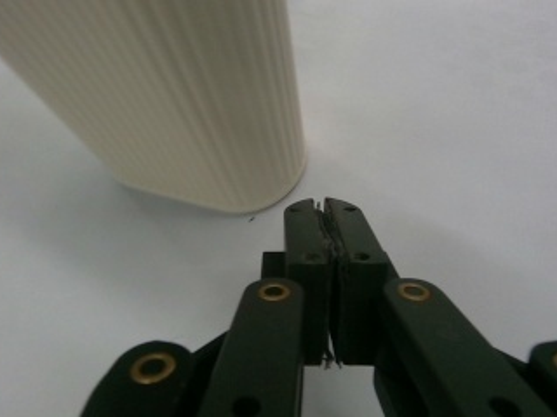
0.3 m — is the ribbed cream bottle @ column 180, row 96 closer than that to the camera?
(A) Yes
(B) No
A
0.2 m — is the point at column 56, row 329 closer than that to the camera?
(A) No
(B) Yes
B
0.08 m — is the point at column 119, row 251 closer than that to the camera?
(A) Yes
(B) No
B
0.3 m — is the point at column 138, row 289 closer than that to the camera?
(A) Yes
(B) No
A
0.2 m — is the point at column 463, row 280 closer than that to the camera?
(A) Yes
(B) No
A
